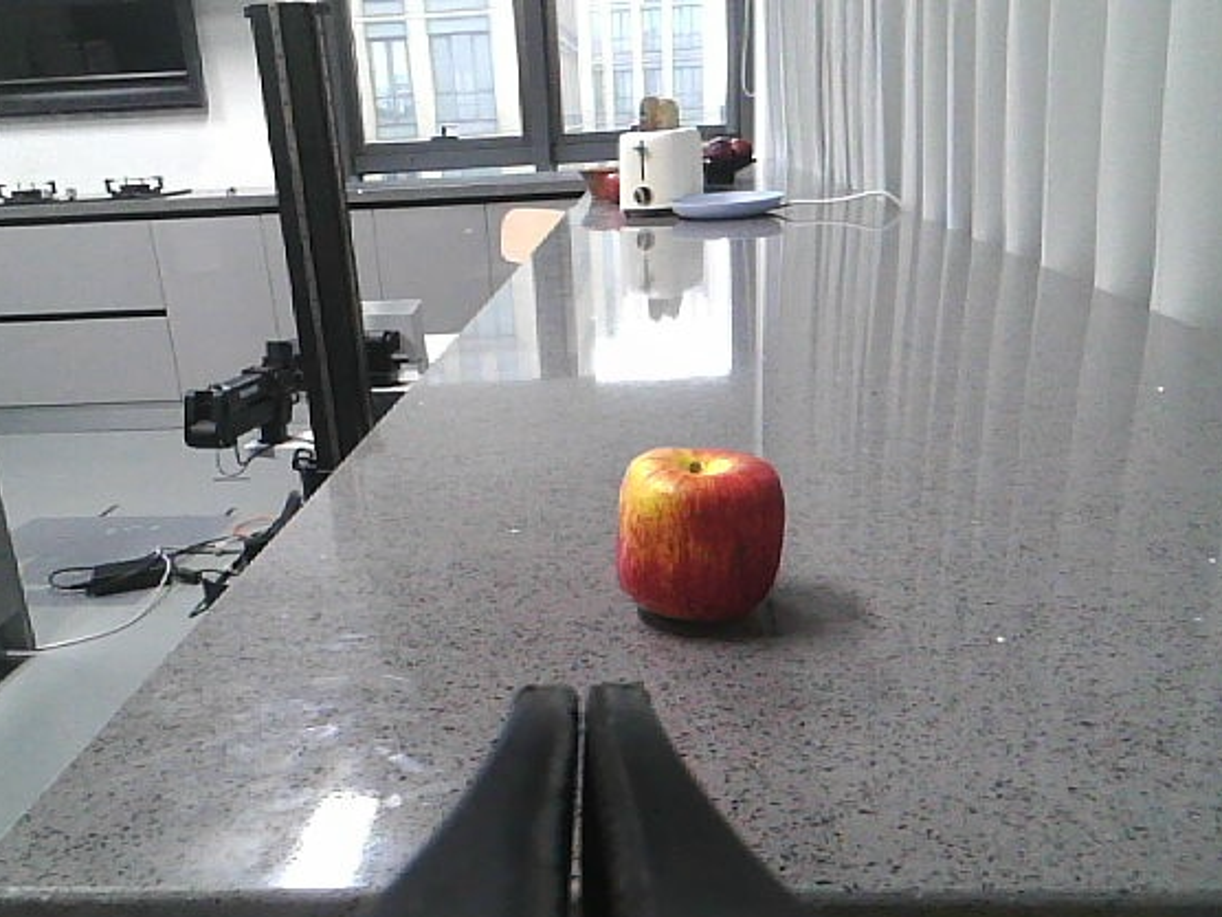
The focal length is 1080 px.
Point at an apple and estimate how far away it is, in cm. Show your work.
Pixel: (700, 506)
Edge pixels: (694, 621), (706, 450)
Size in pixels = sqrt((706 - 694)^2 + (621 - 450)^2) = 171 px
True size: about 7.0 cm
Depth = focal length * true size / size in pixels = 1080 * 7.0 / 171 = 44.2 cm
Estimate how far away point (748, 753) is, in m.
0.344
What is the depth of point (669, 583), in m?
0.420
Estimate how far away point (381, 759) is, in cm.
35.4
